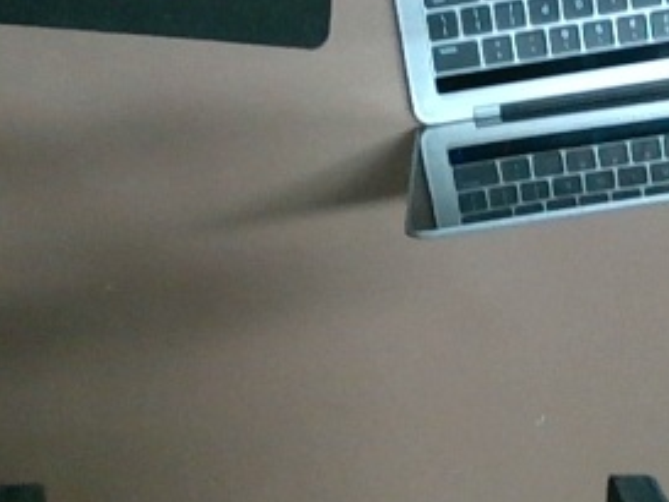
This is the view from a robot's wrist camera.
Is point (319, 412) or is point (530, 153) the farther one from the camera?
Point (319, 412).
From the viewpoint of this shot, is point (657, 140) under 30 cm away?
No.
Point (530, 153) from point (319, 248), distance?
Approx. 14.9 cm.
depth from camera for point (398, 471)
Approx. 62.4 cm.
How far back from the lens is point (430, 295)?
Approx. 57.9 cm.
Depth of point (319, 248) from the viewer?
Approx. 57.5 cm.
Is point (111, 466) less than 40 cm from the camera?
No.
